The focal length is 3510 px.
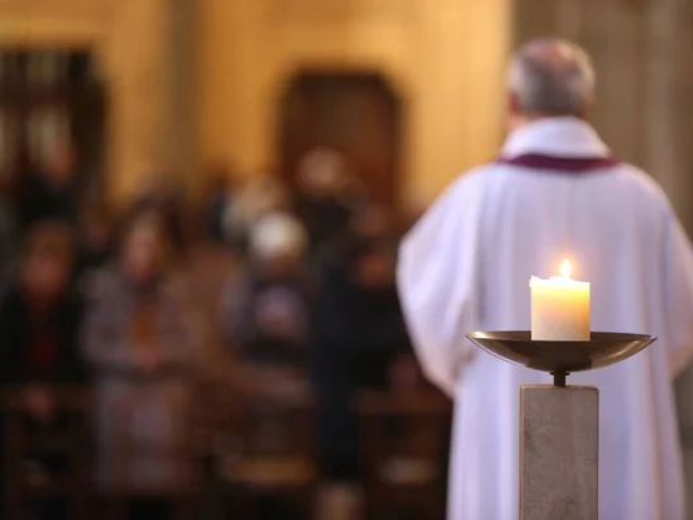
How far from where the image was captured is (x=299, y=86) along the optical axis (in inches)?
1609

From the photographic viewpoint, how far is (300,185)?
39.9 metres

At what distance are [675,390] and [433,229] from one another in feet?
34.4

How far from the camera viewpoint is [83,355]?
1649 cm

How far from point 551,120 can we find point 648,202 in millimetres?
335

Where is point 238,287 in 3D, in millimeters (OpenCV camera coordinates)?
(-603, 156, 19610)

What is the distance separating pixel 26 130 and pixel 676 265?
96.0ft

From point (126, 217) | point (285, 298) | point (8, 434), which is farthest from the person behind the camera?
point (126, 217)

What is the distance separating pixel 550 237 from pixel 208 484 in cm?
704

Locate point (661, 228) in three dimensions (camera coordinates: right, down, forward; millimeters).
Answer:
(837, -85, 9335)

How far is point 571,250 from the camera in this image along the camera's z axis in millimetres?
9249

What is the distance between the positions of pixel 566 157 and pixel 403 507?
7879mm

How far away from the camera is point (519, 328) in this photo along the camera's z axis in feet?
30.6

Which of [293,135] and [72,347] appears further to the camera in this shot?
[293,135]

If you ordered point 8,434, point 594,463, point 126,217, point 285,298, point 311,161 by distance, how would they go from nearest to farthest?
point 594,463 → point 8,434 → point 285,298 → point 126,217 → point 311,161

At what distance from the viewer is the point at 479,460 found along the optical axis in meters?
9.49

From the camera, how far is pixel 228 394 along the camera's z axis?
53.3 feet

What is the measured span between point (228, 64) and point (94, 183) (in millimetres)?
3328

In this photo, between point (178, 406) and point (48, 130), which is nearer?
point (178, 406)

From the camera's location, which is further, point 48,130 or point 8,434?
point 48,130

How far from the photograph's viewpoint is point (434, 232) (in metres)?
9.55

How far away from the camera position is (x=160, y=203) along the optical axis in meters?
21.4

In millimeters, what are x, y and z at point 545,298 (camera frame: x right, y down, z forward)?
(356, 69, 6277)
